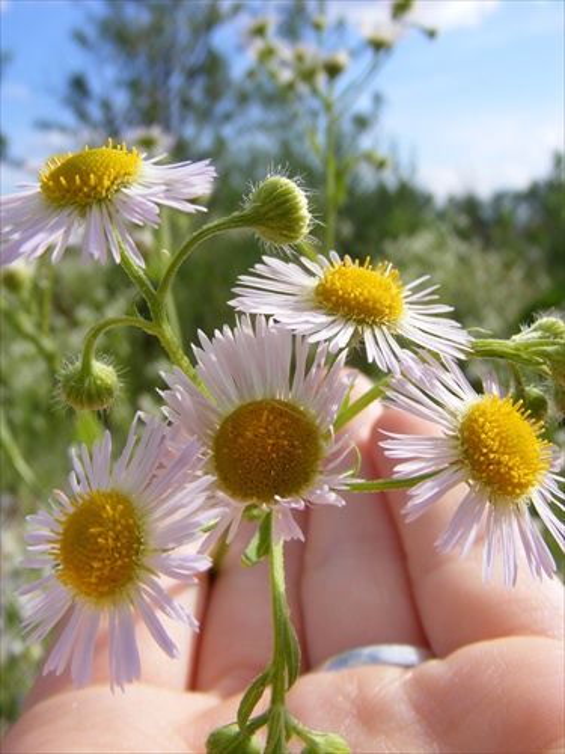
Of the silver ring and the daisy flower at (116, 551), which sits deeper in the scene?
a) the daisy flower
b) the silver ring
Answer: b
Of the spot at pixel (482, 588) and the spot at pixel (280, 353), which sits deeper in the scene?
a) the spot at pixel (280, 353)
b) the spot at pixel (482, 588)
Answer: b
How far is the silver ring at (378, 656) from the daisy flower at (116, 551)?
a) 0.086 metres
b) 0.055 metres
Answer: a
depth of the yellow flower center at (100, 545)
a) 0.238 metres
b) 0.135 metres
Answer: b
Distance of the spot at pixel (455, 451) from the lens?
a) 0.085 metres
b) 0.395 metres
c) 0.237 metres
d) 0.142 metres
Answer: d
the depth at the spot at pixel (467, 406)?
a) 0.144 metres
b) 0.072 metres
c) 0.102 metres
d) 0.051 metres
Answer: a
